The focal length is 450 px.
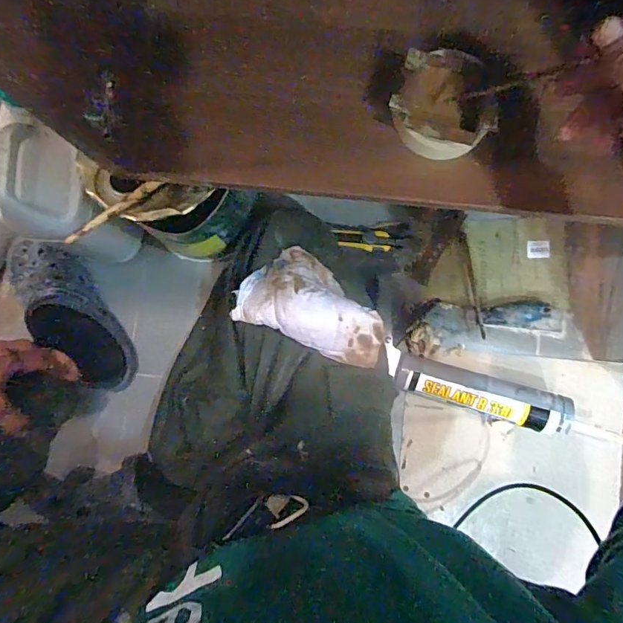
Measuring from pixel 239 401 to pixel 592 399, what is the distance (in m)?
0.506

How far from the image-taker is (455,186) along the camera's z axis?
2.086ft

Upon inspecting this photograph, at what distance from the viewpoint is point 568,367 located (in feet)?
2.147

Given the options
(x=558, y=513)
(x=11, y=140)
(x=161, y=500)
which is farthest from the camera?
(x=558, y=513)

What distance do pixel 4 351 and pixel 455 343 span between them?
22.11 inches

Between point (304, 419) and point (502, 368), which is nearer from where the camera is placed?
point (304, 419)

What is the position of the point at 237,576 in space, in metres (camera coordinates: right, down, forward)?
(-0.062, 0.222, 0.377)

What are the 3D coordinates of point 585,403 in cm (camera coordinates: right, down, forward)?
(39.9, 13.4, 65.7)

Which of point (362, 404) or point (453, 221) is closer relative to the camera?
point (362, 404)

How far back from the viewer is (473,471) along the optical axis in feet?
2.133

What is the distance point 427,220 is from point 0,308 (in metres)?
0.645

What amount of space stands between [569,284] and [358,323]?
372mm

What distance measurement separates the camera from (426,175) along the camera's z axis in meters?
0.638

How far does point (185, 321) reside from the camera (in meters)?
0.695

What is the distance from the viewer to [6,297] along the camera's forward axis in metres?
0.666

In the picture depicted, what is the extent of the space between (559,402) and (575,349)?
0.109 m

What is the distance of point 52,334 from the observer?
1.961ft

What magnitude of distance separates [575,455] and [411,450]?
23.2 centimetres

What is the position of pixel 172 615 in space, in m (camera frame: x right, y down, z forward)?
(-0.108, 0.236, 0.350)

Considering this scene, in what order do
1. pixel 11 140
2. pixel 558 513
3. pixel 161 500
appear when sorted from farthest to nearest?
pixel 558 513 → pixel 161 500 → pixel 11 140

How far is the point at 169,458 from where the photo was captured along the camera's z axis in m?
0.567

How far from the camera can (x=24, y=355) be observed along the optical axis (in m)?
0.473

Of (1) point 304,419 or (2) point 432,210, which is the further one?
(2) point 432,210
